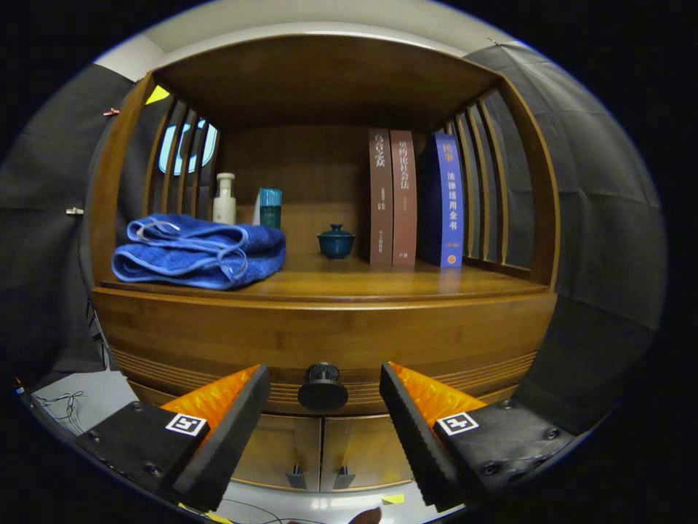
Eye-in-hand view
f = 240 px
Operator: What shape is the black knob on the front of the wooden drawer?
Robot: The knob is round.
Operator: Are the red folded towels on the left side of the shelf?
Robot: The folded towels are on the left side of the shelf, but they are blue, not red.
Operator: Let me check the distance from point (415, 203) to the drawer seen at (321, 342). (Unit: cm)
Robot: Approximately 30.3 centimeters
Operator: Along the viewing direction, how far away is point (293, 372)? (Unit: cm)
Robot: Approximately 18.1 centimeters
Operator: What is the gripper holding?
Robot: Nothing, its jaws are empty.
